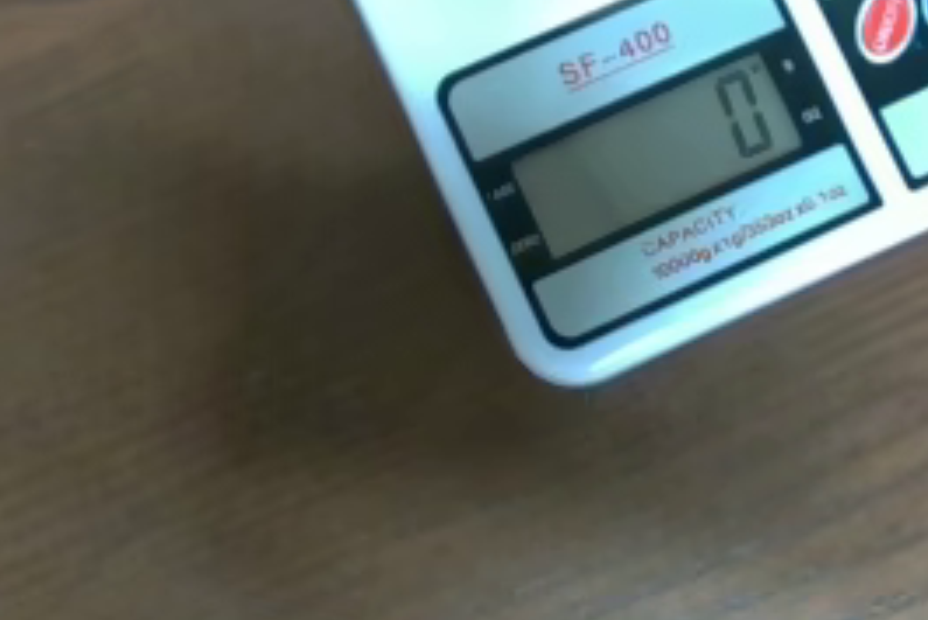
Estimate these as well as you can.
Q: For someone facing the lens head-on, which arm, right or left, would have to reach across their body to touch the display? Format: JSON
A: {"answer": "right"}
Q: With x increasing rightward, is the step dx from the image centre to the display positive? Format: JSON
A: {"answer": "yes"}
